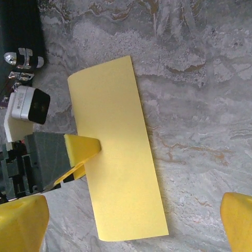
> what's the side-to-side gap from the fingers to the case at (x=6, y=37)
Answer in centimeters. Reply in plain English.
The horizontal offset in the image from the tool tip to the case at (x=6, y=37) is 21.2 centimetres left.
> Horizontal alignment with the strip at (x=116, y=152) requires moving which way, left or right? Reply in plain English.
To grasp the strip at (x=116, y=152), the jaws have to slide left.
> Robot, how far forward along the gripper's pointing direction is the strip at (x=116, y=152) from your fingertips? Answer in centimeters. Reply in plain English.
The approach depth from the fingertips to the strip at (x=116, y=152) is about 13.8 centimetres.
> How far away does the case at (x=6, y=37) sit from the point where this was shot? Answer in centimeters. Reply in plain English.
The distance between the lens and the case at (x=6, y=37) is 34.0 centimetres.
